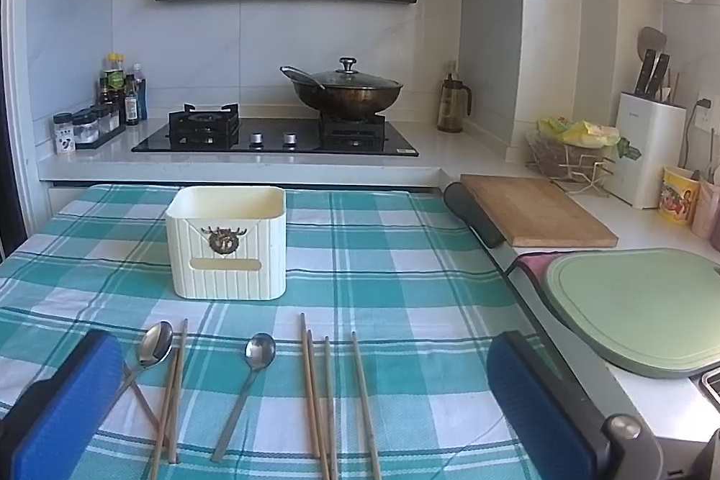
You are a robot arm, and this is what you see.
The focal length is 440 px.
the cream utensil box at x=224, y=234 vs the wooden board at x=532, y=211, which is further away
wooden board
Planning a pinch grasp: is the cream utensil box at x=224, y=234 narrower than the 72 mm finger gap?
No.
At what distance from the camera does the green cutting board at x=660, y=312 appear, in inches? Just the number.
16.3
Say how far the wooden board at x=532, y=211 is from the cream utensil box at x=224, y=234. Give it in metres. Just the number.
0.531
